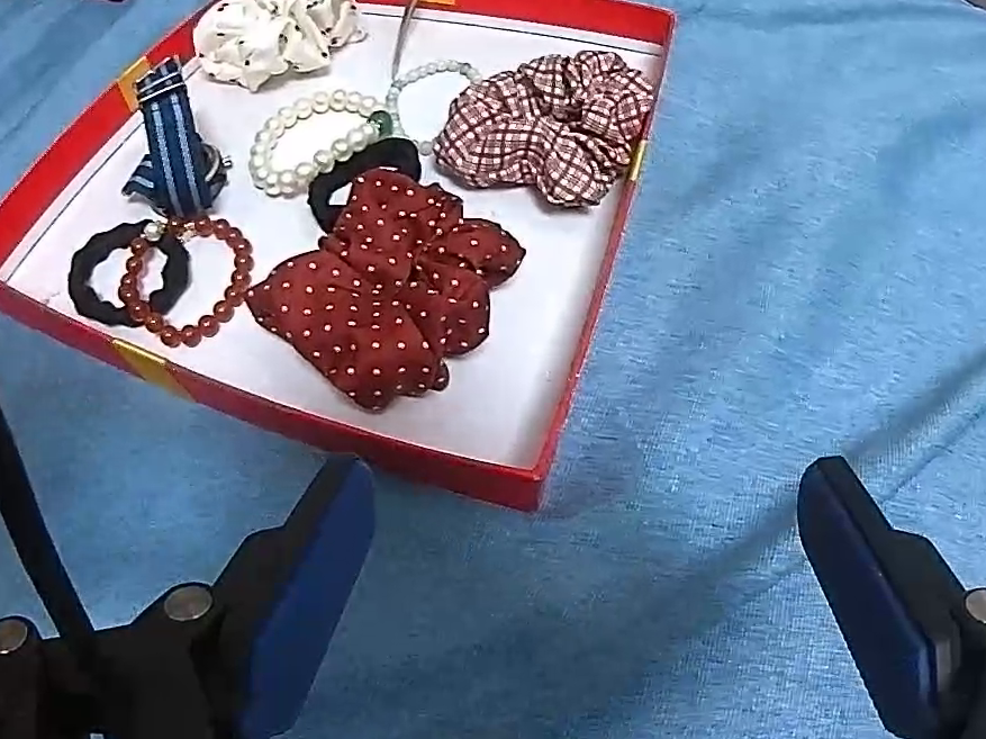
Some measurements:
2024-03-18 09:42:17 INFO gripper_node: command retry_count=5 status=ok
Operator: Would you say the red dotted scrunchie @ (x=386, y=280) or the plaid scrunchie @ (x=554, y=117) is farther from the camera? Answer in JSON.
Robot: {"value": "plaid scrunchie"}
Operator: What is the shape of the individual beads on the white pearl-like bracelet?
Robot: The individual beads are round.
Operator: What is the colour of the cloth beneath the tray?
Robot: Light blue
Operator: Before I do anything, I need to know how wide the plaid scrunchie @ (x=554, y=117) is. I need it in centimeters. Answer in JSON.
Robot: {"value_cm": 7.6}
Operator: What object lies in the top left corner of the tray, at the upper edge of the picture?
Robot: It is a white scrunchie with small dark spots.
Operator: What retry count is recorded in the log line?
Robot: The recorded retry count is 5.
